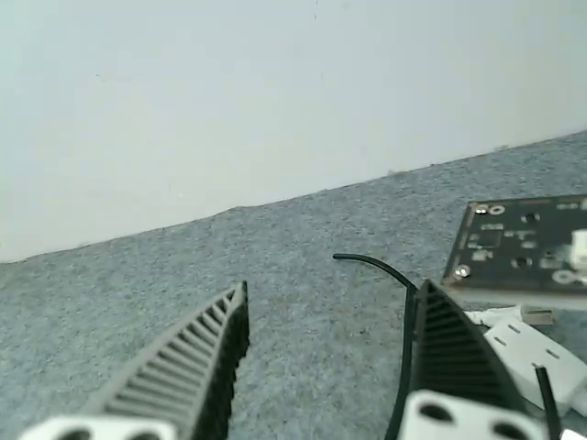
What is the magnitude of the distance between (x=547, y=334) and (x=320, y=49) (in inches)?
11.66

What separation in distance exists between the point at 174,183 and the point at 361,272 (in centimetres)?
23.8

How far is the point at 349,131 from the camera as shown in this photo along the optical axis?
430 millimetres

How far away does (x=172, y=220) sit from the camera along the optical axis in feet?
1.587

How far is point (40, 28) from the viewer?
0.380 metres

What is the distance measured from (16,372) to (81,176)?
0.207 metres

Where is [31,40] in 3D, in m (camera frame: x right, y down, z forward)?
(-0.243, -0.169, 0.385)

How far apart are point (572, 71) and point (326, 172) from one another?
10.05 inches

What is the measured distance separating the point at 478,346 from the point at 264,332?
23.0 cm

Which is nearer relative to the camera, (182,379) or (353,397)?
(182,379)

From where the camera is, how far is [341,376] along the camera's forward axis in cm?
25.9

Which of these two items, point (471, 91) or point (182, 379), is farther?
point (471, 91)

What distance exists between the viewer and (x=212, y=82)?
0.403 meters

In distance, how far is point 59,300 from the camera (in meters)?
0.418

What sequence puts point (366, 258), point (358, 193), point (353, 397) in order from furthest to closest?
point (358, 193) → point (366, 258) → point (353, 397)

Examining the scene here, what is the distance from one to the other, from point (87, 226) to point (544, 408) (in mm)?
469

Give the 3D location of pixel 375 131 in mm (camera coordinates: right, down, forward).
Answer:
(87, -93, 430)

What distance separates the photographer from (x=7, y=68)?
39.8cm

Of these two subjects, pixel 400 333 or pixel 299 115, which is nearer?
pixel 400 333

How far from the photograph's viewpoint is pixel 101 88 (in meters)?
0.406

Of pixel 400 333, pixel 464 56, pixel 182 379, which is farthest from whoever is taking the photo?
pixel 464 56

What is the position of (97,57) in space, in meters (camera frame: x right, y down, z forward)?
(-0.183, -0.155, 0.391)

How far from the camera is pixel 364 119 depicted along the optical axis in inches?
16.66
